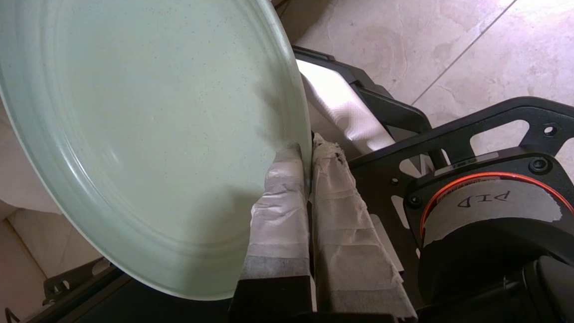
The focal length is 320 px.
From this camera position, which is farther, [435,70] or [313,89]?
[435,70]

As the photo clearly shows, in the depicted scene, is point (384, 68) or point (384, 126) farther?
point (384, 68)

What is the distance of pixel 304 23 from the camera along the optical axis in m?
0.681

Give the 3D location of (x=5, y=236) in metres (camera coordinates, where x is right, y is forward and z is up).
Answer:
(-1.421, 1.575, -0.378)

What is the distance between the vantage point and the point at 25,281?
1619mm

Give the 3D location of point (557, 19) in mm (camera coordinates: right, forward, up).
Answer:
(440, 530, 231)

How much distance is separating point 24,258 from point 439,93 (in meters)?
2.046

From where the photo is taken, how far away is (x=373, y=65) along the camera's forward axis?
661 millimetres

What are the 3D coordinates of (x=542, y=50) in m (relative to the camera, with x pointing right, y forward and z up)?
(0.433, 0.552, 0.188)

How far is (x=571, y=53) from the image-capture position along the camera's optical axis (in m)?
0.540

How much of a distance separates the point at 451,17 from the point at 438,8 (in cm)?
2.9

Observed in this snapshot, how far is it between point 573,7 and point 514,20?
7.5cm

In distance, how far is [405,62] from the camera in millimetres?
637

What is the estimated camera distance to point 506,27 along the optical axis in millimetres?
559

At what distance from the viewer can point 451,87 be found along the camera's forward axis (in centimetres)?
62.3

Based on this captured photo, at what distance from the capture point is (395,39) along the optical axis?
0.629 m

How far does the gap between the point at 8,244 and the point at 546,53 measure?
2.202 metres

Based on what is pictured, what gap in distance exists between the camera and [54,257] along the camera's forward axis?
5.336 feet

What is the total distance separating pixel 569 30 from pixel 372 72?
0.315 m

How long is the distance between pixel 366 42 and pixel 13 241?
6.361 ft
